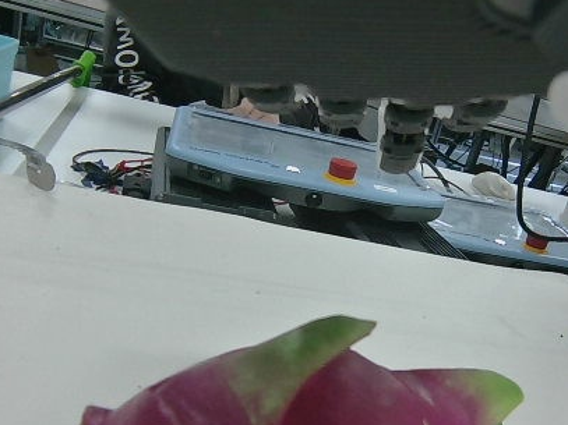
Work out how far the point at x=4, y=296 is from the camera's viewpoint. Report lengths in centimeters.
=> Its depth is about 36.4 cm.
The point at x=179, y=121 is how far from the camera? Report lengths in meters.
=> About 0.744 m.
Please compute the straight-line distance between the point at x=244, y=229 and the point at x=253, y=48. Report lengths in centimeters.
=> It comes to 44.0 cm.
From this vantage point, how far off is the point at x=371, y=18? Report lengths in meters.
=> Somewhere near 0.082 m.
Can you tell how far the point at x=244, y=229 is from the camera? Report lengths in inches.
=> Roughly 20.7 in from the viewpoint.
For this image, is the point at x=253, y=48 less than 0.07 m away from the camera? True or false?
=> False.
